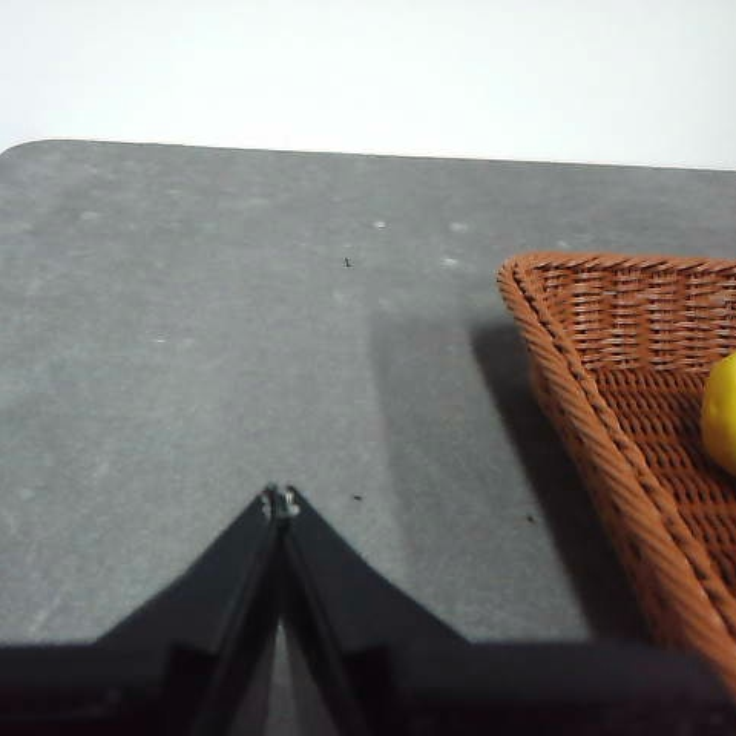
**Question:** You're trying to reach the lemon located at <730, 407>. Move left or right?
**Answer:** Right, no doubt.

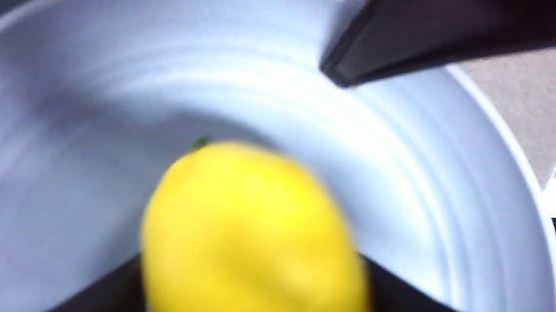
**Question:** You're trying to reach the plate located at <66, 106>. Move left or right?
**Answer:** Left, no doubt.

